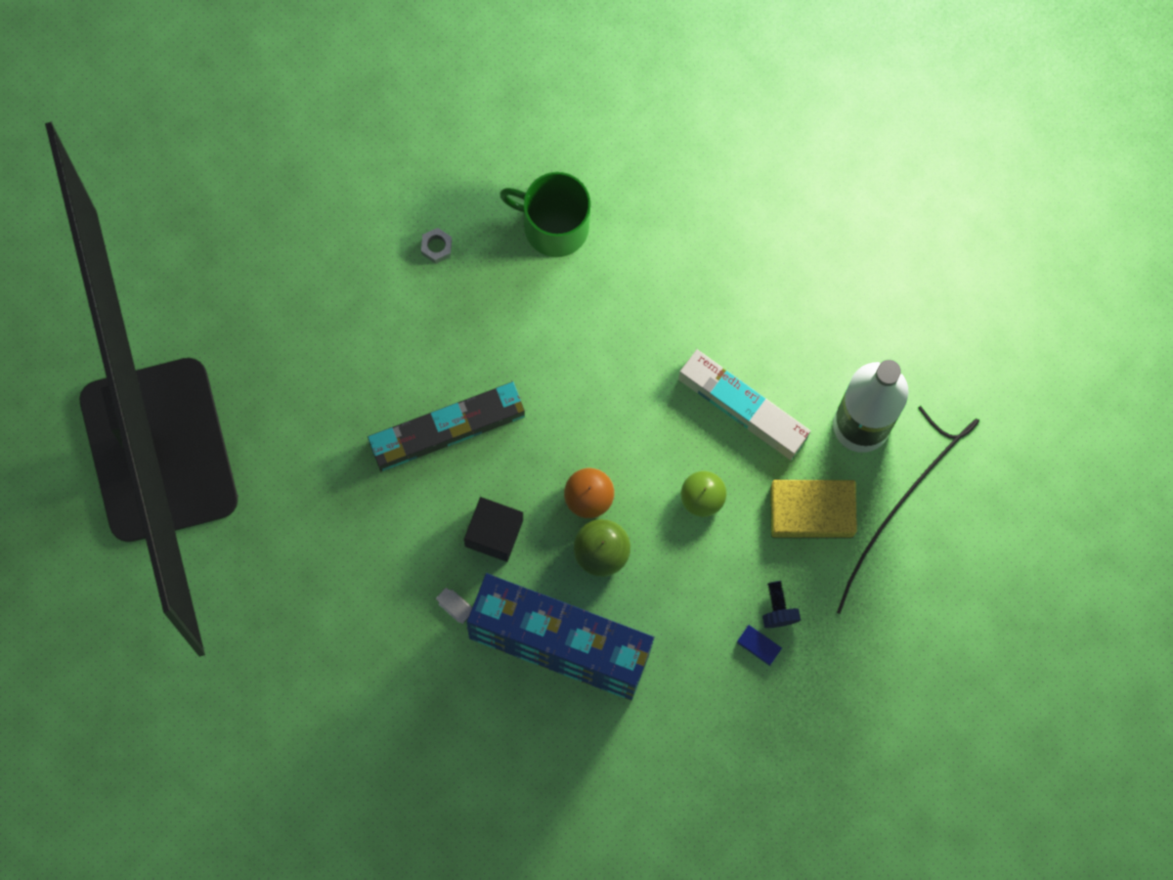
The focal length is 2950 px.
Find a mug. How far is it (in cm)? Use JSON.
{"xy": [553, 213], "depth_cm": 392.0}
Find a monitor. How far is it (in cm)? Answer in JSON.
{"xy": [149, 423], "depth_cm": 384.5}
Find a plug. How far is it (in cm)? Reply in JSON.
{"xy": [455, 605], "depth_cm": 380.3}
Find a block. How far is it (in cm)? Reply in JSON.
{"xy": [759, 644], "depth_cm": 379.4}
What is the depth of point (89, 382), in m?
3.857
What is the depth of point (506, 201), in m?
3.884
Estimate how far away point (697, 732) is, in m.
3.784
